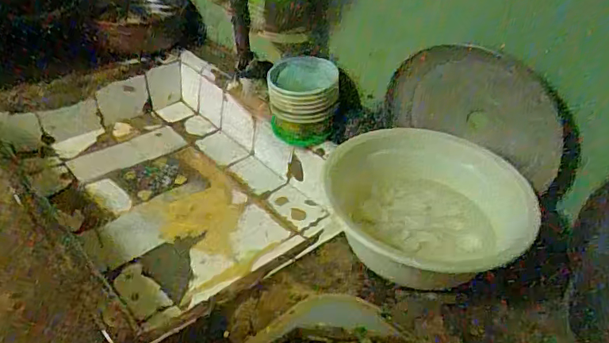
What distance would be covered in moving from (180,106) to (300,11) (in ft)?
1.501

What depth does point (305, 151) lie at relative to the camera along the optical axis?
81.7 cm

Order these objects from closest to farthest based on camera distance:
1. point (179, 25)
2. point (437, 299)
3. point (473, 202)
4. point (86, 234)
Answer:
point (437, 299), point (473, 202), point (86, 234), point (179, 25)

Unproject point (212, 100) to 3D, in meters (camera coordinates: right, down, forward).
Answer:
(-0.187, -0.145, 0.982)

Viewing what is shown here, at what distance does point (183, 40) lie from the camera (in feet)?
3.209

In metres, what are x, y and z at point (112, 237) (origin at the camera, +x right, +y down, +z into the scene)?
(-0.301, 0.104, 0.758)

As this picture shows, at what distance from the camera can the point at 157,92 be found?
104.4cm

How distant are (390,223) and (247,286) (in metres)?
0.198

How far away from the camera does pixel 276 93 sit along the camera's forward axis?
810mm

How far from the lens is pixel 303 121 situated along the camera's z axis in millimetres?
830

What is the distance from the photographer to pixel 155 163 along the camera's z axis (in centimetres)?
89.5

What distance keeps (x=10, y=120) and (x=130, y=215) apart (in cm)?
30.9

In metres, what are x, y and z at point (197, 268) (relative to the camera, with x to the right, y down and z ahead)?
(-0.159, 0.144, 0.716)

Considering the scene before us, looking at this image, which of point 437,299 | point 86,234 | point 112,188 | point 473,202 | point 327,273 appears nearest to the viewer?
point 437,299

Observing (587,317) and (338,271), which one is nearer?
(587,317)

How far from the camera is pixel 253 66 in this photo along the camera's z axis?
806mm

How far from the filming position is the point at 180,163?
898 millimetres

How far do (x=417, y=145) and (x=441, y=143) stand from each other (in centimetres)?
3.3

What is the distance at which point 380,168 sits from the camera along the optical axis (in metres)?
0.667

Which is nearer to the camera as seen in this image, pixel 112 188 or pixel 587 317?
pixel 587 317

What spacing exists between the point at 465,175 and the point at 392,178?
10.3 cm

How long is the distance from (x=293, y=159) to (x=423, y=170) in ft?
0.793

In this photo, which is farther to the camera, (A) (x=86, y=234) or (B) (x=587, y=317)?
(A) (x=86, y=234)
